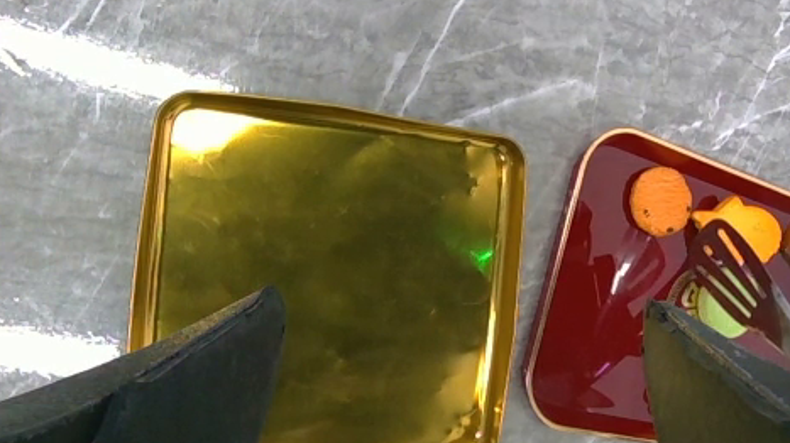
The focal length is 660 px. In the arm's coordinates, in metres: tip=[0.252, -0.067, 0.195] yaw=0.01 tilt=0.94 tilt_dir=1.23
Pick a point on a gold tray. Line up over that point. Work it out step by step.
Gold tray: pixel (381, 220)
Spot straight below the gripper: (312, 261)
Gap right in the picture ≈ 0.033 m
Gap up in the picture ≈ 0.020 m
Picture right, in the arm's axes = (cos(yaw), sin(yaw)) = (cos(0.01), sin(0.01)) = (1.000, 0.010)
Picture up, in the arm's axes = (-sin(yaw), cos(yaw)) = (-0.010, 1.000)
Move = gap right × picture right + gap up × picture up = 0.033 × (1.000, 0.010) + 0.020 × (-0.010, 1.000) = (0.033, 0.020) m
Target = tip + move = (0.252, -0.067) + (0.033, 0.020) = (0.285, -0.047) m
Distance to move = √(0.033² + 0.020²) = 0.039 m
Lined up before moving (within 0.02 m)? 0.039 ≥ 0.02, so no
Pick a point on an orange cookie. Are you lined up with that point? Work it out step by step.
Orange cookie: pixel (660, 202)
Spot straight below the gripper: (312, 261)
Gap right in the picture ≈ 0.196 m
Gap up in the picture ≈ 0.031 m
Picture right, in the arm's axes = (cos(yaw), sin(yaw)) = (cos(0.01), sin(0.01)) = (1.000, 0.010)
Picture up, in the arm's axes = (-sin(yaw), cos(yaw)) = (-0.010, 1.000)
Move = gap right × picture right + gap up × picture up = 0.196 × (1.000, 0.010) + 0.031 × (-0.010, 1.000) = (0.196, 0.033) m
Target = tip + move = (0.252, -0.067) + (0.196, 0.033) = (0.448, -0.034) m
Distance to move = √(0.196² + 0.033²) = 0.199 m
Lined up (within 0.02 m)? 0.199 ≥ 0.02, so no
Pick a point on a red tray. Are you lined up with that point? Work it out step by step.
Red tray: pixel (608, 266)
Spot straight below the gripper: (312, 261)
Gap right in the picture ≈ 0.166 m
Gap up in the picture ≈ -0.006 m
Picture right, in the arm's axes = (cos(yaw), sin(yaw)) = (cos(0.01), sin(0.01)) = (1.000, 0.010)
Picture up, in the arm's axes = (-sin(yaw), cos(yaw)) = (-0.010, 1.000)
Move = gap right × picture right + gap up × picture up = 0.166 × (1.000, 0.010) + (-0.006) × (-0.010, 1.000) = (0.166, -0.004) m
Target = tip + move = (0.252, -0.067) + (0.166, -0.004) = (0.418, -0.071) m
Distance to move = √(0.166² + (-0.004)²) = 0.166 m
Lined up (within 0.02 m)? 0.166 ≥ 0.02, so no
